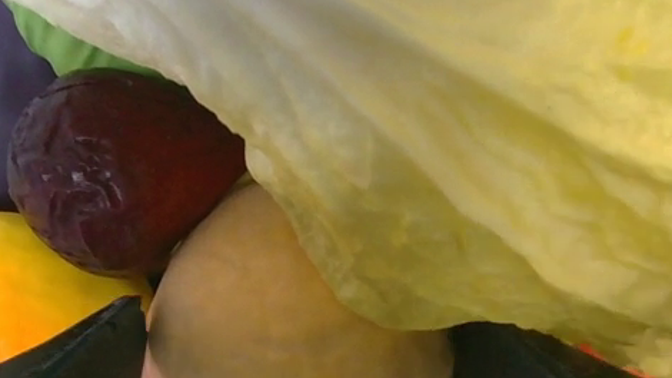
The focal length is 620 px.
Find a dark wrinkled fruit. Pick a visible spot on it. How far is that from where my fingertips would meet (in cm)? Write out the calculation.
Where the fingertips would meet: pixel (290, 302), depth ~ 14.9 cm
Dark wrinkled fruit: pixel (126, 163), depth ~ 14.2 cm
Ahead = object depth - fingertip depth = 14.2 - 14.9 = -0.7 cm
Right of the fingertips ~ -3.8 cm
Down from the fingertips ~ -3.3 cm
Straight-line distance = sqrt(ahead**2 + right**2 + down**2) = sqrt((-0.7)**2 + (-3.8)**2 + (-3.3)**2) = 5.1 cm
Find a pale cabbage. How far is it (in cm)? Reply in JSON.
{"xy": [561, 86], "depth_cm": 6.0}
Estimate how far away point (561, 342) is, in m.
0.103
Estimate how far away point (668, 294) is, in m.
0.068
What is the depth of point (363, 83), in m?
0.071
